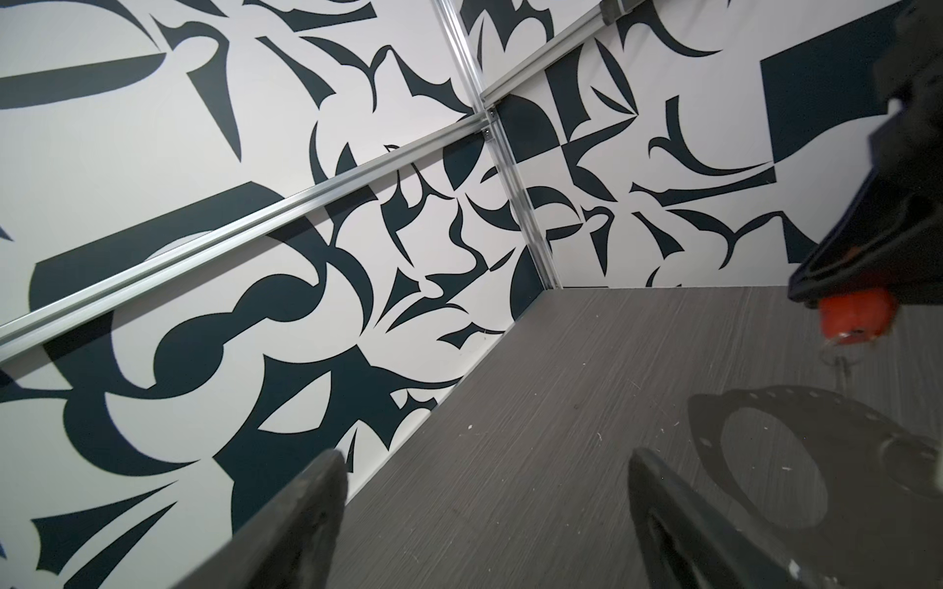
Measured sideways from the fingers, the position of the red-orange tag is 145 mm to the right.
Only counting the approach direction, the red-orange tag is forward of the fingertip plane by 45 mm.
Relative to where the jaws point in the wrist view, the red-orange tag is 20 mm up.
